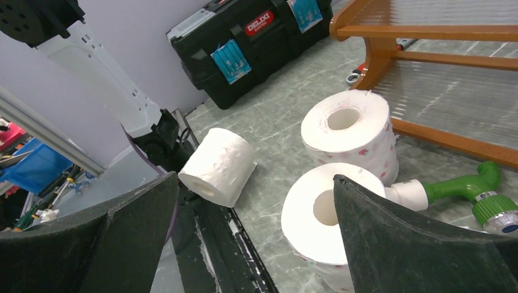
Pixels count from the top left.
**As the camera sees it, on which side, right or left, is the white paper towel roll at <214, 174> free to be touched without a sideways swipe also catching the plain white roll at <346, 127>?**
Left

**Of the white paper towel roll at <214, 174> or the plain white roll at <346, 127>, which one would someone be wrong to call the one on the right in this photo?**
The white paper towel roll

